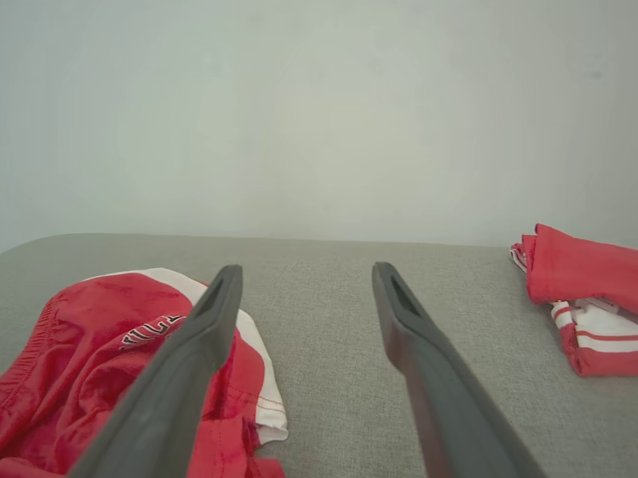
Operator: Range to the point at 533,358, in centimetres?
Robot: about 24.0 centimetres
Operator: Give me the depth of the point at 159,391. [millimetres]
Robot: about 63 millimetres
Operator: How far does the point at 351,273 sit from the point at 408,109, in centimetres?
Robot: about 30.1 centimetres
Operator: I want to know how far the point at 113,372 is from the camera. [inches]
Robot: about 7.9 inches
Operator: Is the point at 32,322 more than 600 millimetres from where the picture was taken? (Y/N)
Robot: N
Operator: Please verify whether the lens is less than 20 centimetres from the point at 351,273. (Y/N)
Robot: N
